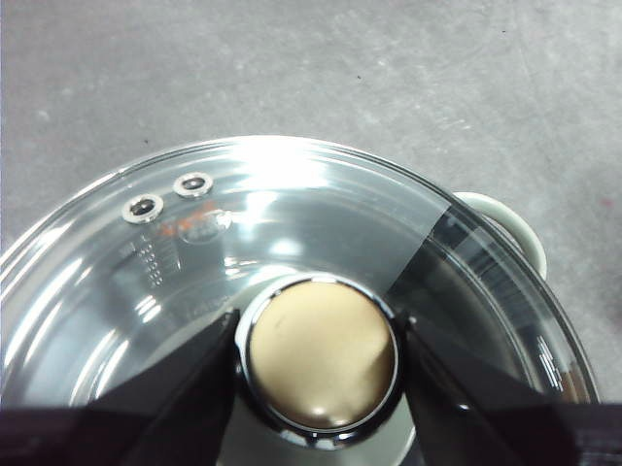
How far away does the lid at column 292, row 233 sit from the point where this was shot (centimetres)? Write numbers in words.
twenty-one centimetres
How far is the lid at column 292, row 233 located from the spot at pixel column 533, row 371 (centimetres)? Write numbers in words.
twelve centimetres
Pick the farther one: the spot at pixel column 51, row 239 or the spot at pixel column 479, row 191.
the spot at pixel column 479, row 191
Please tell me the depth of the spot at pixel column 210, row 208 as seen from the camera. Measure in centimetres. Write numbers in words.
twenty centimetres
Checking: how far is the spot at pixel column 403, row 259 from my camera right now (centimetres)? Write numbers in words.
twenty-one centimetres
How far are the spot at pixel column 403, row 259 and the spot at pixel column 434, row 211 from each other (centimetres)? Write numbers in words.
three centimetres
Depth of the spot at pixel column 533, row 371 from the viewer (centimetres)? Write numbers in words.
nineteen centimetres
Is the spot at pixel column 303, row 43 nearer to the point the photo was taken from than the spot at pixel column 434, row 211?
no
